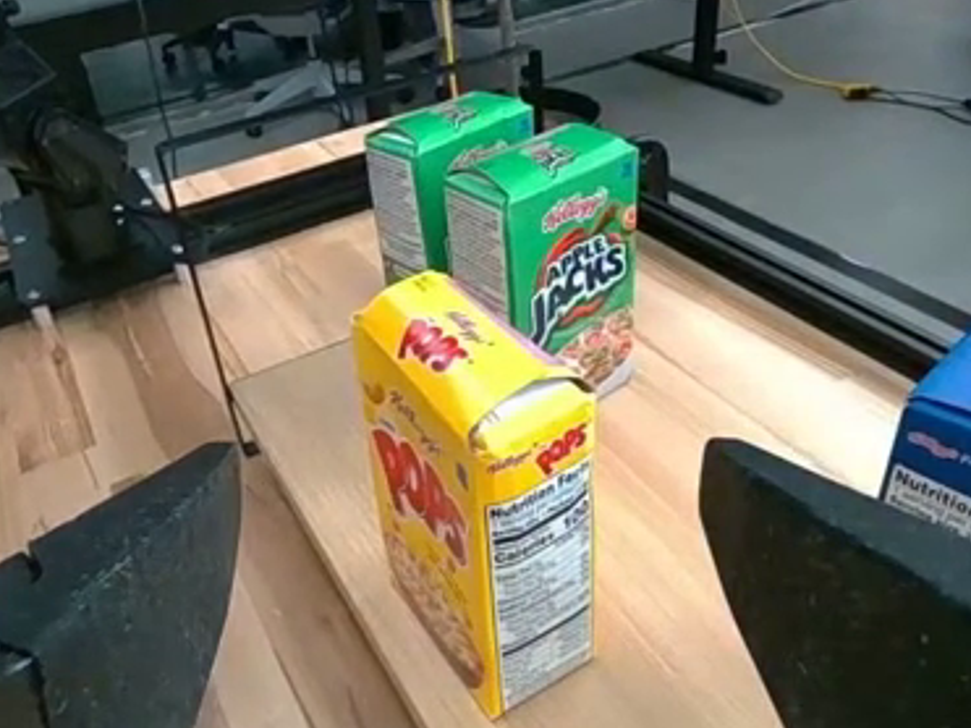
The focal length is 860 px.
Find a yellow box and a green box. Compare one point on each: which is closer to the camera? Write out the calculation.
Yellow box: at (475, 404), depth ≈ 21.8 cm
Green box: at (545, 197), depth ≈ 33.3 cm
Compare the depths: 21.8 < 33.3
Answer: yellow box
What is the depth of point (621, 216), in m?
0.362
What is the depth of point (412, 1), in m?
3.315
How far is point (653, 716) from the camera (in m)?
0.278
